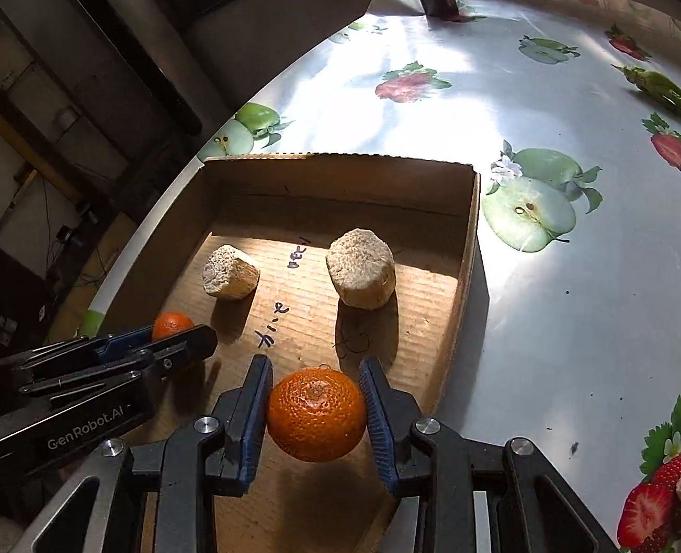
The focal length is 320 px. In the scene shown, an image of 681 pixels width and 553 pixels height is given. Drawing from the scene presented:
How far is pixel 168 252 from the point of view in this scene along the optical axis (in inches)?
8.68

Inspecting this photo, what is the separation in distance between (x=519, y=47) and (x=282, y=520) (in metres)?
0.469

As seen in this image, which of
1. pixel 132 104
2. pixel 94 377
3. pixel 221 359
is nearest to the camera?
pixel 94 377

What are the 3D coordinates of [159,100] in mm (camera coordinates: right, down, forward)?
(-972, -985, 1371)

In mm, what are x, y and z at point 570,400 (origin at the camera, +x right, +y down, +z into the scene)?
(106, 55, 110)

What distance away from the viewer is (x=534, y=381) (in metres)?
0.121

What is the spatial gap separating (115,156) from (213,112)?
633mm

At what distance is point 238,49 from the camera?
4.417 ft

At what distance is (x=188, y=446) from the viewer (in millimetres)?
64

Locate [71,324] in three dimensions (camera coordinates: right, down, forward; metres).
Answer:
(-1.382, 0.248, 1.220)

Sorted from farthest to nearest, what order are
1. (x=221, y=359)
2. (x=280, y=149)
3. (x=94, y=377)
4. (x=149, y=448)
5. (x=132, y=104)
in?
(x=132, y=104)
(x=280, y=149)
(x=221, y=359)
(x=94, y=377)
(x=149, y=448)

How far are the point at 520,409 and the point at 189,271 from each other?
23.1cm

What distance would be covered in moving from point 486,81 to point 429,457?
0.305 m

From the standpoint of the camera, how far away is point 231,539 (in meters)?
0.117

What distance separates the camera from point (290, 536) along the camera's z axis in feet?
0.374

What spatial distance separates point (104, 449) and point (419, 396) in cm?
12.5

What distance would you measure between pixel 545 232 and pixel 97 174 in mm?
1994

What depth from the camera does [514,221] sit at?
16.4 cm

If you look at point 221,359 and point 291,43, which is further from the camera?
point 291,43

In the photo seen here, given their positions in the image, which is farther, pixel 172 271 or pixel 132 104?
pixel 132 104

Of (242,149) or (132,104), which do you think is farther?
(132,104)

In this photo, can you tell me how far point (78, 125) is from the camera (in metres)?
1.154

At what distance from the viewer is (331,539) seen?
11.0 cm
